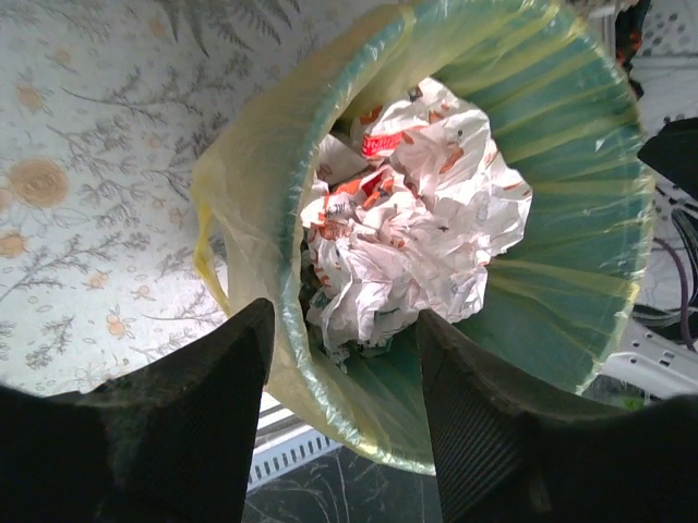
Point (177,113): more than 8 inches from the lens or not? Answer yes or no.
Yes
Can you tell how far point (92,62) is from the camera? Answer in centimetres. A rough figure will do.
34 centimetres
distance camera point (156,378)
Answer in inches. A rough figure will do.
3 inches
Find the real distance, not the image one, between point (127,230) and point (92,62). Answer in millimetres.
139 millimetres
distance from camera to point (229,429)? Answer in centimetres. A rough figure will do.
10 centimetres
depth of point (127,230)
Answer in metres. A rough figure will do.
0.37 metres
